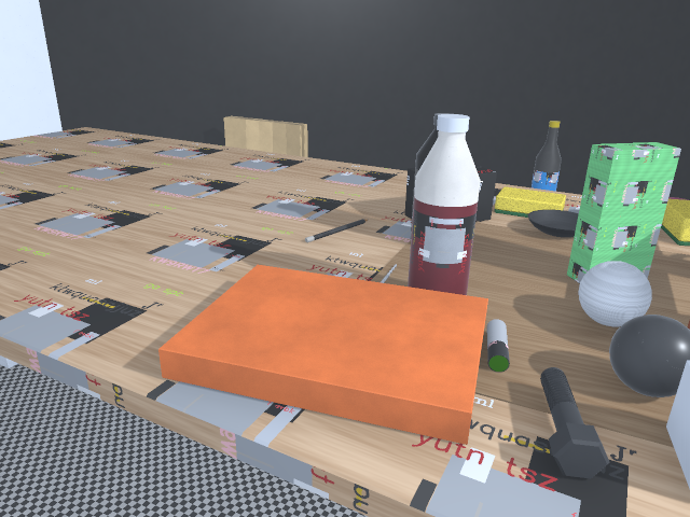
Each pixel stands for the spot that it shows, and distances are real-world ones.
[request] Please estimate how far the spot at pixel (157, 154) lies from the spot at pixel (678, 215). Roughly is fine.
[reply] Just about 106 cm.
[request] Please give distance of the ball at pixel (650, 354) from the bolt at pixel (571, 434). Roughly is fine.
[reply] roughly 11 cm
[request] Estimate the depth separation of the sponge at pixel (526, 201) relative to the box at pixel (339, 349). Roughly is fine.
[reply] Looks like 42 cm.
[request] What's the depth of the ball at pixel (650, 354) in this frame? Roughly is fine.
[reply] 42 cm.
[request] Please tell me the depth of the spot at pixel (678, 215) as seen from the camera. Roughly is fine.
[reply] 79 cm from the camera.
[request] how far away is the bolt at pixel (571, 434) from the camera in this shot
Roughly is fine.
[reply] Roughly 36 cm.
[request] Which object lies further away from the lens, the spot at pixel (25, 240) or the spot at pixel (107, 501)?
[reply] The farther one is the spot at pixel (107, 501).
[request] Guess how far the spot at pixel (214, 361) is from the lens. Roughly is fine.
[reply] Around 43 cm.
